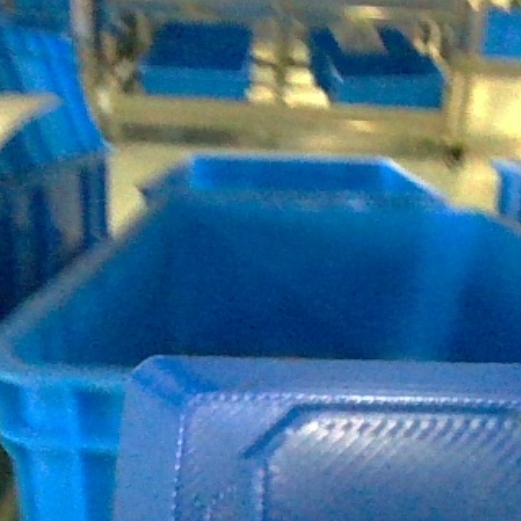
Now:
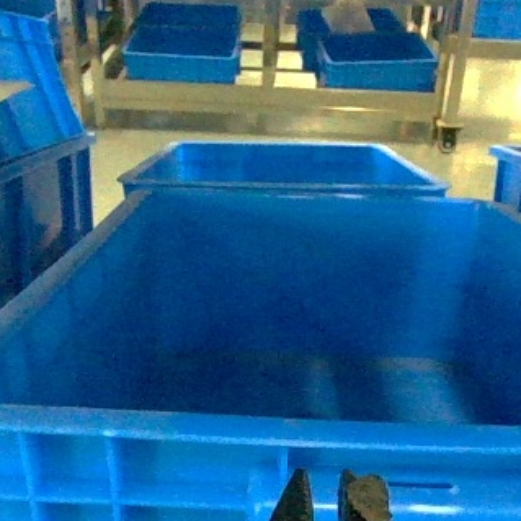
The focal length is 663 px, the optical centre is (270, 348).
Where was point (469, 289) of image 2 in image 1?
[468, 293]
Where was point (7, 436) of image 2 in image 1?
[54, 391]
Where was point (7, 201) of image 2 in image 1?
[32, 207]
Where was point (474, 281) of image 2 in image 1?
[472, 286]
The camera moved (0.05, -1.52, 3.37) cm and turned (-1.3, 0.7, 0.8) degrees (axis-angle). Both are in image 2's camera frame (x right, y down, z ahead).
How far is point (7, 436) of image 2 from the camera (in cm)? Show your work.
In image 1: (54, 391)
Lens distortion: small
Corrected for the turn = (54, 391) rotated by (1.3, -0.7, -0.8) degrees = (46, 379)
Shift in y = 379 - 436 = -57 px
Pixels from centre = 379 - 348 = 31 px
Depth = (focal length * move down - pixels from centre * move ahead) / shift = (663 * (-1.52) - 31 * 3.37) / (-57) = (-1007.76 - 104.47) / (-57) = -1112.23 / (-57) = 19.5 cm
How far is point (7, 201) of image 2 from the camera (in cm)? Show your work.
In image 1: (32, 207)
Lens distortion: small
Corrected for the turn = (32, 207) rotated by (1.3, -0.7, -0.8) degrees = (20, 194)
Shift in x = 20 - 7 = 13 px
Pixels from centre = 20 - 270 = -250 px
Depth = (focal length * move right - pixels from centre * move ahead) / shift = (663 * 0.05 - (-250) * 3.37) / 13 = (33.15 - (-842.5)) / 13 = 875.65 / 13 = 67.4 cm
